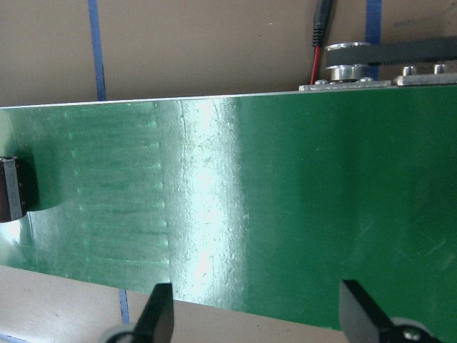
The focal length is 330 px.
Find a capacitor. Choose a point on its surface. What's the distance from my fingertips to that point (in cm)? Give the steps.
Where the fingertips would meet: pixel (255, 293), depth ≈ 16.0 cm
Capacitor: pixel (13, 204), depth ≈ 28.1 cm
Forward = object depth - fingertip depth = 28.1 - 16.0 = 12.1 cm
Right of the fingertips ≈ -19.8 cm
Down from the fingertips ≈ -3.0 cm
Total distance = √(forward² + right² + down²) = √(12.1² + (-19.8)² + (-3.0)²) = 23.4 cm
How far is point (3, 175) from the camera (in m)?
0.27
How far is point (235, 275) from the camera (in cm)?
23.3
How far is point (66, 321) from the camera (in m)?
0.41
